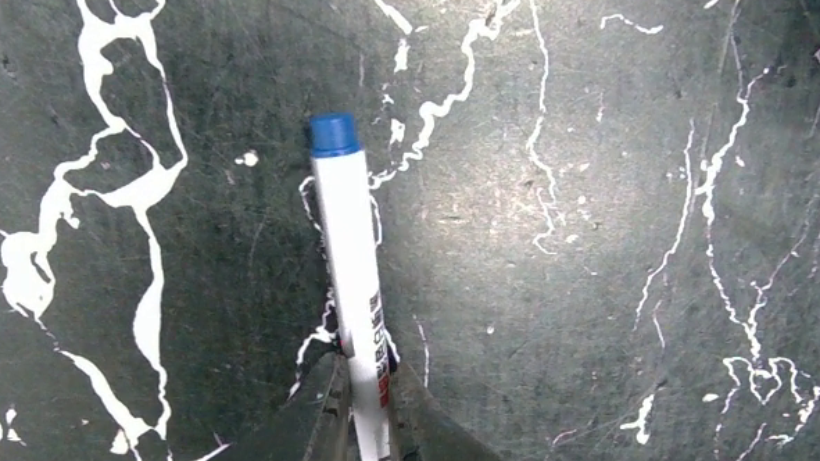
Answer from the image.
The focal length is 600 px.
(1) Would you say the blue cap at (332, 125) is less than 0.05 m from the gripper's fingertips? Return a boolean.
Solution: false
